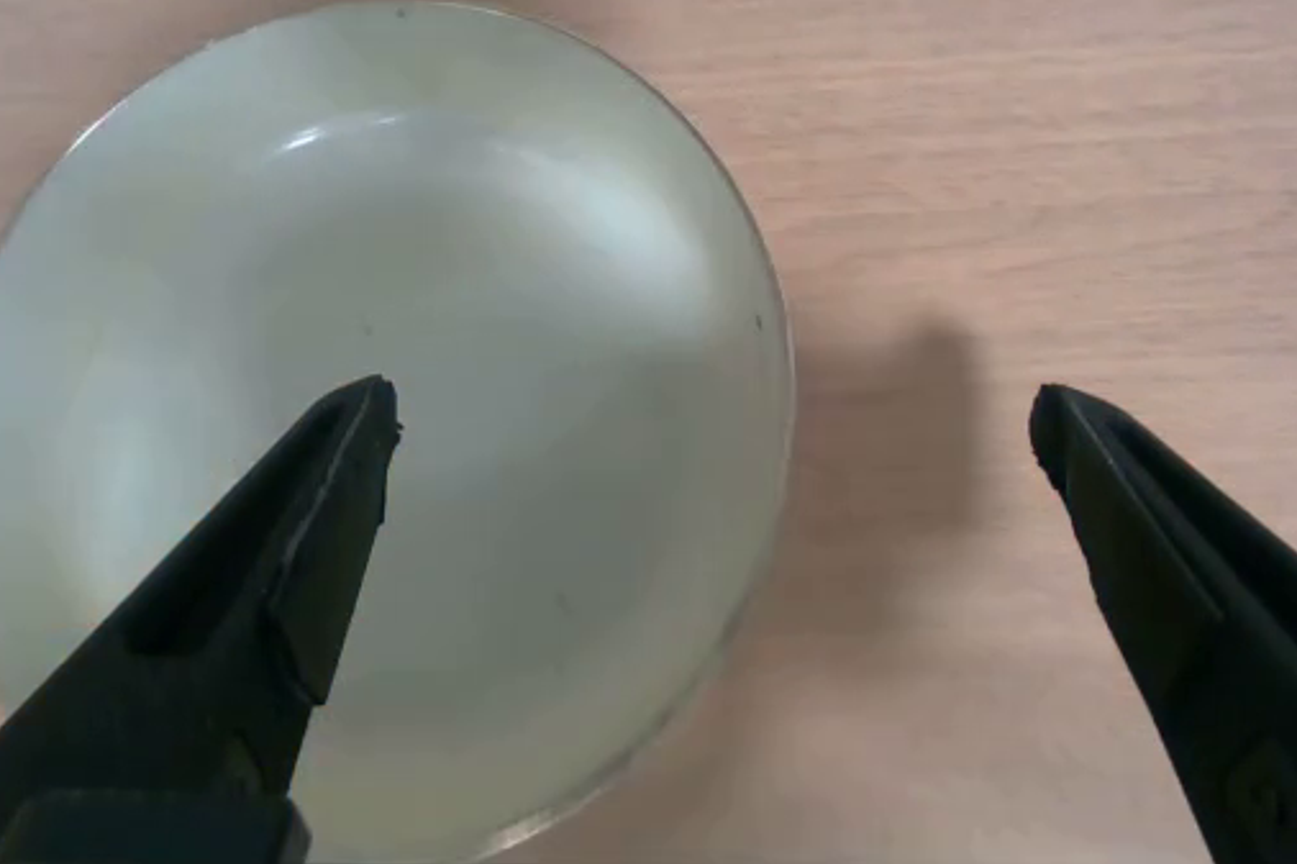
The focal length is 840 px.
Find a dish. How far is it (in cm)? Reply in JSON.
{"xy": [431, 273], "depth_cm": 17.7}
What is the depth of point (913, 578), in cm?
15.1
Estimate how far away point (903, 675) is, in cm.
14.7
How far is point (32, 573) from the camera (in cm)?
15.7
